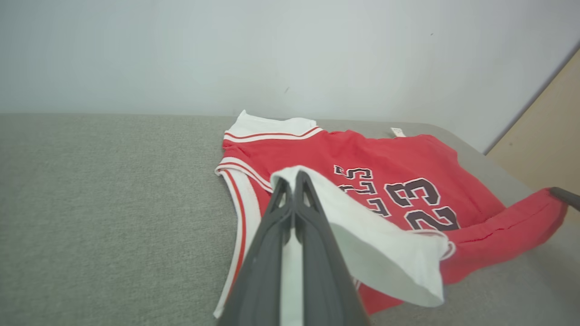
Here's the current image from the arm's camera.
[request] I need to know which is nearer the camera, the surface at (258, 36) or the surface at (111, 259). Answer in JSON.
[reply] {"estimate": "surface at (111, 259)"}
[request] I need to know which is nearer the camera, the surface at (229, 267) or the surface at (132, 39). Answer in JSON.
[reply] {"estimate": "surface at (229, 267)"}
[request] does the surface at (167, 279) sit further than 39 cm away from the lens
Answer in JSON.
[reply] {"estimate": false}
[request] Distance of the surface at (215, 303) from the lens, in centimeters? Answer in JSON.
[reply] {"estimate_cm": 15.7}
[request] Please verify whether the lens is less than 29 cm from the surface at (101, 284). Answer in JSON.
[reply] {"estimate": true}
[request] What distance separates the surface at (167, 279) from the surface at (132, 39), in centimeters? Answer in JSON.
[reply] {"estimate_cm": 42.7}
